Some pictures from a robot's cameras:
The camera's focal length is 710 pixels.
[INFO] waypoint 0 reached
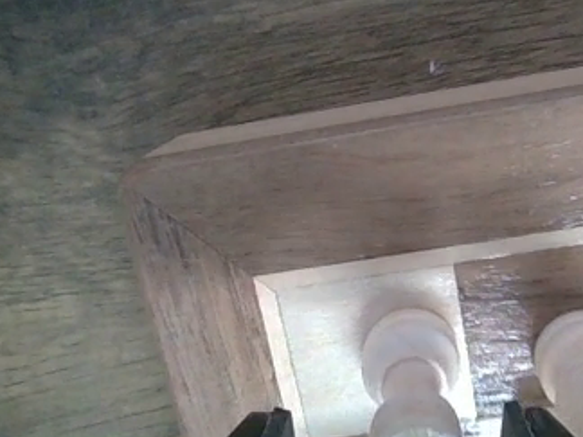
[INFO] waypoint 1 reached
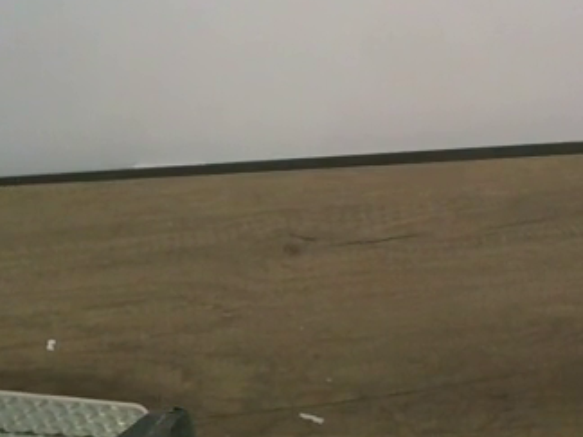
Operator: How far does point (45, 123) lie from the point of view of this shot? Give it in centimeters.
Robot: 61.8 cm
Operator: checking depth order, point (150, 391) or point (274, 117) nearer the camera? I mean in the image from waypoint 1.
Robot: point (150, 391)
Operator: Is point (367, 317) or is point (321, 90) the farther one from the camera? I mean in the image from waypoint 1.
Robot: point (321, 90)
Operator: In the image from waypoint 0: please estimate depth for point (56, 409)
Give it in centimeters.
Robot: 16.6 cm
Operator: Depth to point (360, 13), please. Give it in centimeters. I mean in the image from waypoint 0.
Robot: 13.0 cm
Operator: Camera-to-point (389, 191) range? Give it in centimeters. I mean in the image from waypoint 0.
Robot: 11.4 cm
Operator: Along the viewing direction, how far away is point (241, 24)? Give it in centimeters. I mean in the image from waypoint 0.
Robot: 13.4 cm
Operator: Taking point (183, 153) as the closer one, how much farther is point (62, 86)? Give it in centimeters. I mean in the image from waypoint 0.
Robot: 2.4 cm
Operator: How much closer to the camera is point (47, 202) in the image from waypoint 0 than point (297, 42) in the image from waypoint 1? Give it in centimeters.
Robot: 42.1 cm
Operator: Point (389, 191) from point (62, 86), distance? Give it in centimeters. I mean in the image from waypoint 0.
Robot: 7.0 cm
